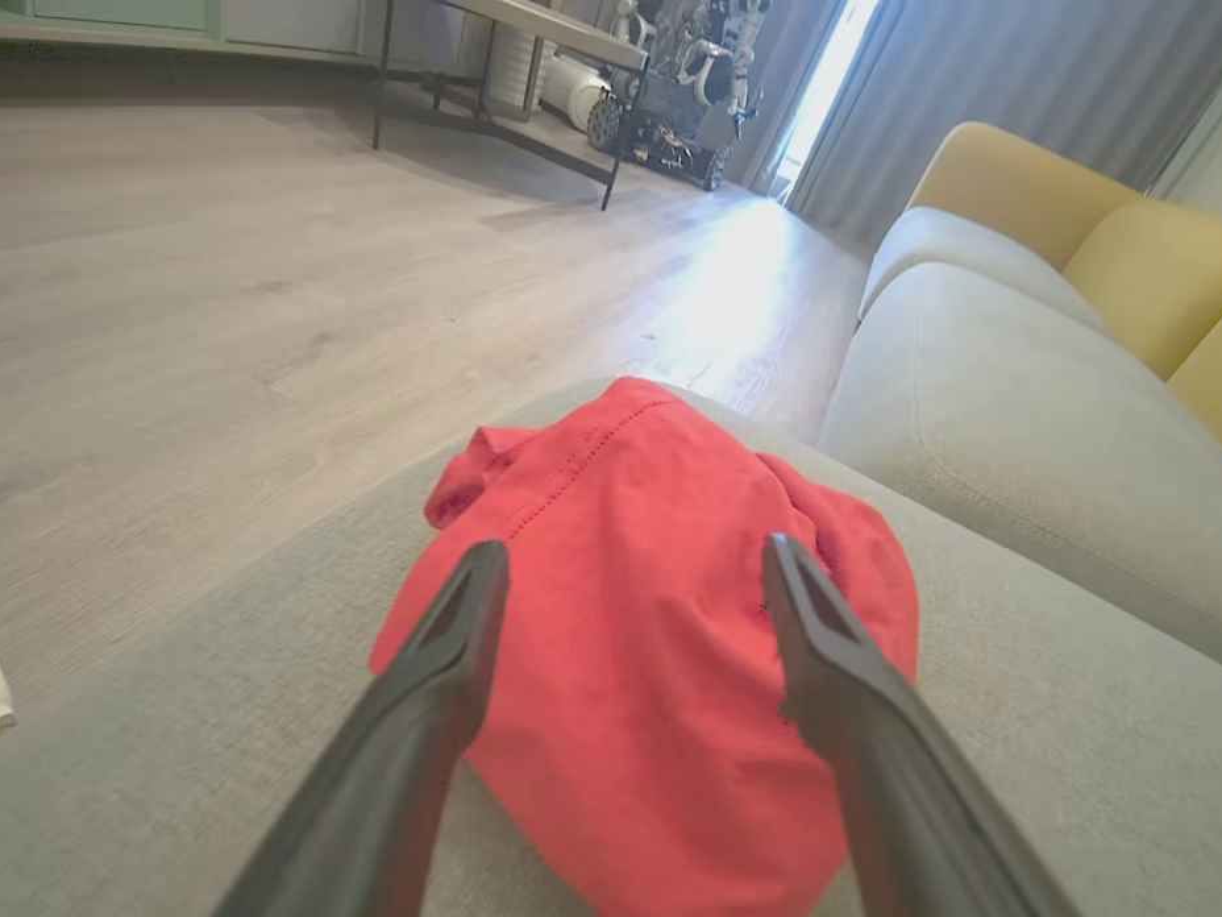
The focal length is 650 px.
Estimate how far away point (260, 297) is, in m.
1.034
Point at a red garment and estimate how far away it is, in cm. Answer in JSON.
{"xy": [661, 785], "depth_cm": 15.2}
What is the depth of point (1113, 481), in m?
0.602
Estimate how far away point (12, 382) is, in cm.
72.0
